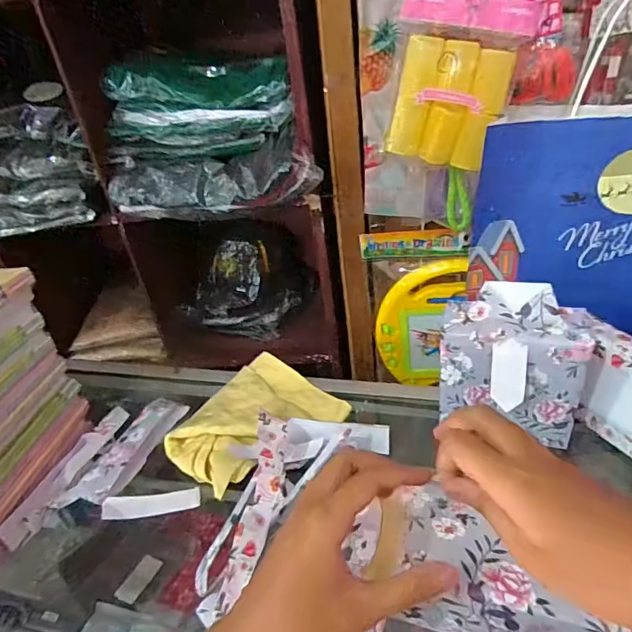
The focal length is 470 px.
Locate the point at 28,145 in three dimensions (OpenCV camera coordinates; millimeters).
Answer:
(-485, -288, 787)

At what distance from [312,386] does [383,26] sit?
46.6 centimetres

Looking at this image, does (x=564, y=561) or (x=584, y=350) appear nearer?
(x=564, y=561)

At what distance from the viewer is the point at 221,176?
700 mm

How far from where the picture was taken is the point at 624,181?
50.8 cm

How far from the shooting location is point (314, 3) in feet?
1.93

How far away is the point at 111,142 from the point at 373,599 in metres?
0.74

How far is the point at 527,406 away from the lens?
18.72 inches

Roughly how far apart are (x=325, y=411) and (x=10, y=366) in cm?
34.3

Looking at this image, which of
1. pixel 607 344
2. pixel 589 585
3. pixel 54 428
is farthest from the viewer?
pixel 54 428

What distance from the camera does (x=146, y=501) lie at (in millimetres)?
485

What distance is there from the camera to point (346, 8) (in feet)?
1.89

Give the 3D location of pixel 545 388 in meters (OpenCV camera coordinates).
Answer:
(0.223, 0.070, 0.454)

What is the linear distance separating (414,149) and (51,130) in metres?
0.61

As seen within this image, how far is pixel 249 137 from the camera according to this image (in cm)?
70.2

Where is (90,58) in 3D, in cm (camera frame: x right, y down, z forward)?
(-33.7, -38.4, 69.7)

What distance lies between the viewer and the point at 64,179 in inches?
30.18

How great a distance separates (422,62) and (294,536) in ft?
1.66

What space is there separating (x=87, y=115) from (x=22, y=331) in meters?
0.40

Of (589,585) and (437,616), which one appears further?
(437,616)

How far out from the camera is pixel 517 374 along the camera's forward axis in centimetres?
44.4

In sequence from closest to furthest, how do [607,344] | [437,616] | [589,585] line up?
[589,585], [437,616], [607,344]

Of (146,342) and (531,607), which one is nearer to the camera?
(531,607)
